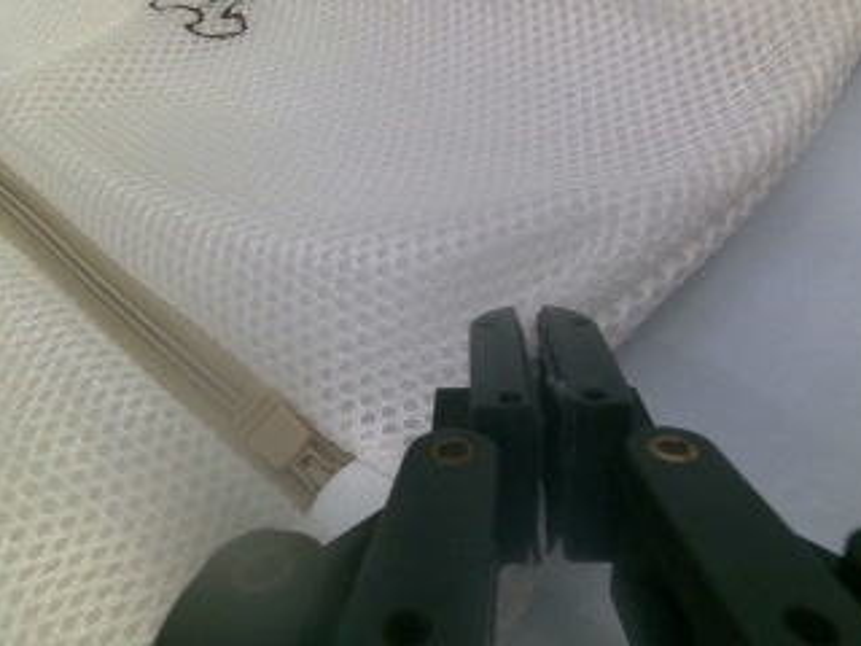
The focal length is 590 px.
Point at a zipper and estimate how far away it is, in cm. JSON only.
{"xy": [246, 410], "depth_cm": 10.4}
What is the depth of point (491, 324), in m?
0.098
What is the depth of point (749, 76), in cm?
15.9
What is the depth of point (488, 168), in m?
0.162
